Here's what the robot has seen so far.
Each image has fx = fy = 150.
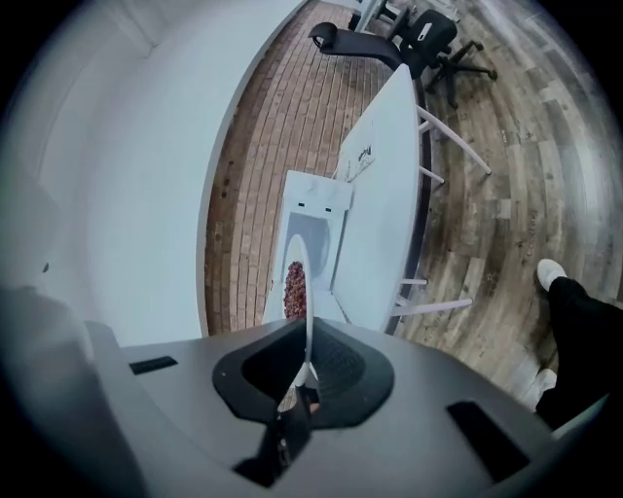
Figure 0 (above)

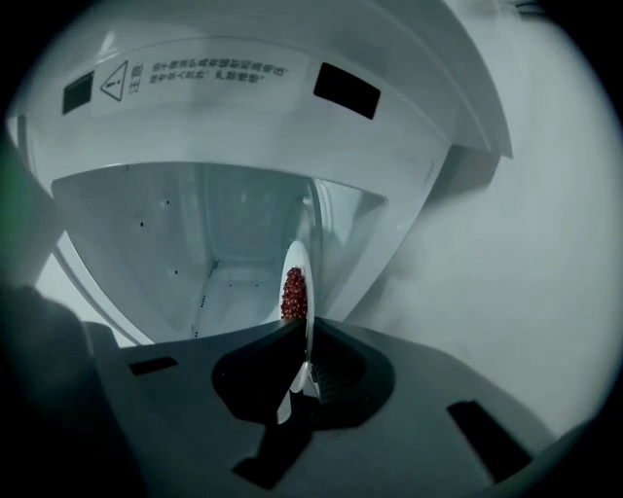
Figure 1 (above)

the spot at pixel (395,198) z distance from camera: 6 cm.
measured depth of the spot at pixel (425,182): 6 cm.
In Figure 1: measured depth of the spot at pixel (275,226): 33 cm.
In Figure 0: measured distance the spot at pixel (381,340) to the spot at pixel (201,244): 87 cm.
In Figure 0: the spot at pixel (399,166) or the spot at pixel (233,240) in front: The spot at pixel (399,166).
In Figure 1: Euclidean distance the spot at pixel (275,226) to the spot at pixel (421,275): 30 cm.
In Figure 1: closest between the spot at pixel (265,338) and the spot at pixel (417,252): The spot at pixel (265,338).
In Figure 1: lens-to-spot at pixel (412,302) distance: 9 cm.
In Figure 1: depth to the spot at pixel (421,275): 9 cm.
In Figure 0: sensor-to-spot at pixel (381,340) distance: 7 cm.
